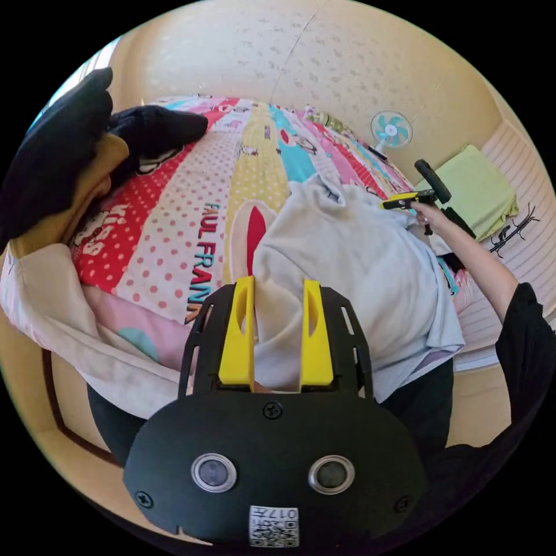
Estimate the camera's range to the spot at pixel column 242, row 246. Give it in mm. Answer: 208 mm
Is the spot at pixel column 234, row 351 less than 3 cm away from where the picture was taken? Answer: nope
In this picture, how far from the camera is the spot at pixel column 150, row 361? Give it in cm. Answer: 12.8 cm
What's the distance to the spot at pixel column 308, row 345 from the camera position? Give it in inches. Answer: 3.0 in
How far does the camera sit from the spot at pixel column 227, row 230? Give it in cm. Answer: 21.2 cm
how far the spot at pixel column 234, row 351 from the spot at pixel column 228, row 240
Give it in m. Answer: 0.166 m
